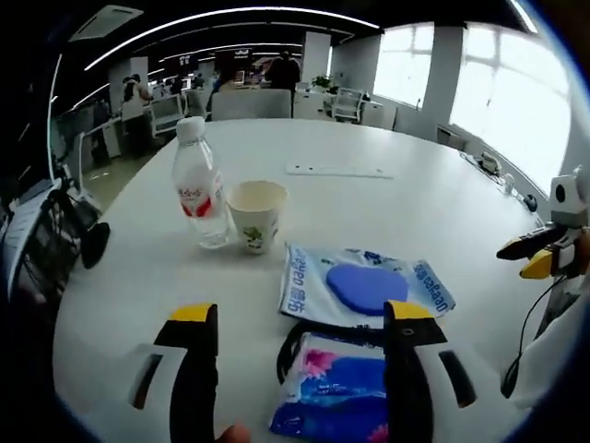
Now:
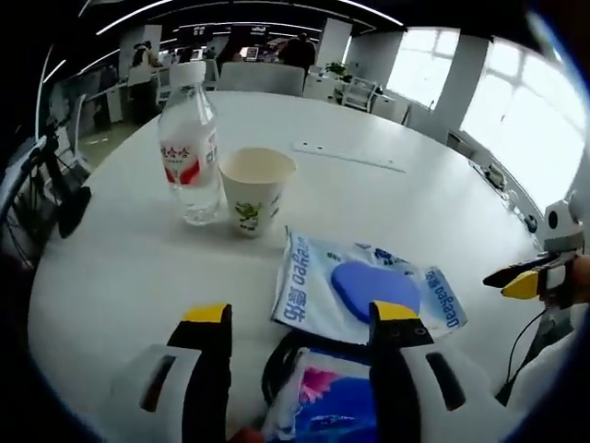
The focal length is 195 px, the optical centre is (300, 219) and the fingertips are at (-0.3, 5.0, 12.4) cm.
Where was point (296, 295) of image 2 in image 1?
[297, 293]
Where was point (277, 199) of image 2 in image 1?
[276, 221]
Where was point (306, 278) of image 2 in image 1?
[304, 280]
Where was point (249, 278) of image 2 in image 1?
[259, 286]
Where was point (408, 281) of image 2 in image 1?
[397, 276]
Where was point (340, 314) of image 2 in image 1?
[334, 305]
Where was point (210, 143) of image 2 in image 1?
[217, 183]
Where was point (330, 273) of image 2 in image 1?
[325, 275]
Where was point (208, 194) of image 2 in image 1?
[219, 223]
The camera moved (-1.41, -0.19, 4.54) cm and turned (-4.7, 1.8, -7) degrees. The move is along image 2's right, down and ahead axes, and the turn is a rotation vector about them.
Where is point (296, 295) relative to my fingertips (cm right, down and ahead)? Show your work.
Match in image 1: (297, 293)
Lens distortion: small
Corrected for the turn = (297, 293) rotated by (4.7, -1.8, 7) degrees = (283, 274)
Shift in y = 274 - 295 = -21 px
Pixels from centre = 274 - 219 = 55 px
Depth = (focal length · move down - pixels from centre · move ahead) / shift = (195 · (-0.19) - 55 · 4.54) / (-21) = (-37.05 - 249.7) / (-21) = -286.75 / (-21) = 13.7 cm
Right of the camera ≈ -0.3 cm
Down from the camera ≈ 5.7 cm
Offset = (right, down, depth) - fingertips = (-0.3, 5.7, 13.7) - (-0.3, 5.0, 12.4) = (0.0, 0.7, 1.3) cm
Between the fingers? maybe
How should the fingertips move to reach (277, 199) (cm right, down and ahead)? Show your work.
Match in image 1: (276, 221)
Lens distortion: small
Corrected for the turn = (276, 221) rotated by (4.7, -1.8, 7) degrees = (271, 202)
Shift in x = 271 - 277 = -6 px, too small to triangulate
Depth ≈ 18.6 cm
Right of the camera = (x - centre x) · depth / focal length = (277 - 300) · 18.6 / 195 = -2.2 cm
Down from the camera = (y - centre y) · depth / focal length = (199 - 219) · 18.6 / 195 = -1.9 cm
Offset = (right, down, depth) - fingertips = (-2.2, -1.9, 18.6) - (-0.3, 5.0, 12.4) = (-1.9, -6.9, 6.2) cm
Between the fingers? no
